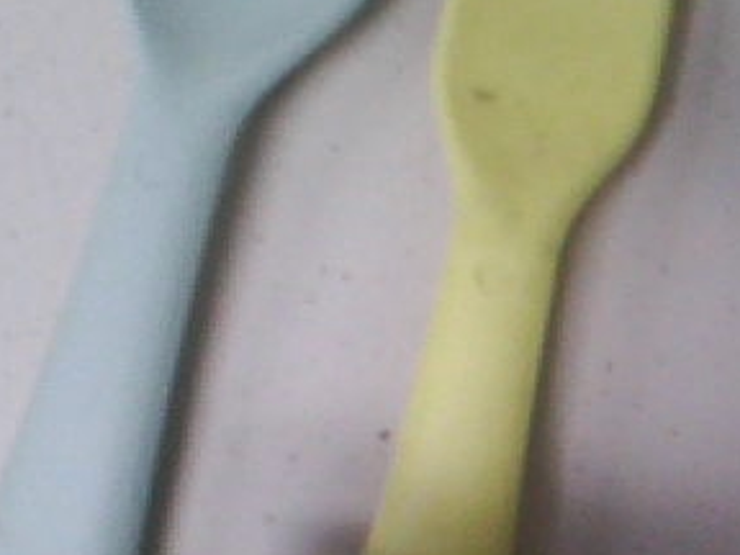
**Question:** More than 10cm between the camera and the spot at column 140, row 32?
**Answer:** Yes

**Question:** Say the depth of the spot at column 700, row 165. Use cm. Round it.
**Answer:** 14

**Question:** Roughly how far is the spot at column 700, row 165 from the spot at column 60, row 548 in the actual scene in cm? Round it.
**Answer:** 8

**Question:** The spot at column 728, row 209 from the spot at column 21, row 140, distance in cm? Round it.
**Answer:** 8

